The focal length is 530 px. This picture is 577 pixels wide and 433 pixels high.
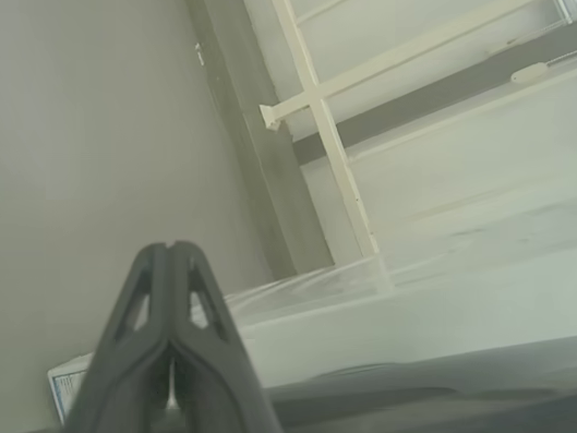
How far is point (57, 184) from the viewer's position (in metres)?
0.87

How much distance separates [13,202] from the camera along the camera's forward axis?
2.530ft

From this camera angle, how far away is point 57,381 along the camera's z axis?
0.66 meters

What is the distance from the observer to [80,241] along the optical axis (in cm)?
86.9

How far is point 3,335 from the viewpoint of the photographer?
0.69 m

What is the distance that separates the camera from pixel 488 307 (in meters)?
0.46

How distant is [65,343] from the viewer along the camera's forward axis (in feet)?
2.54
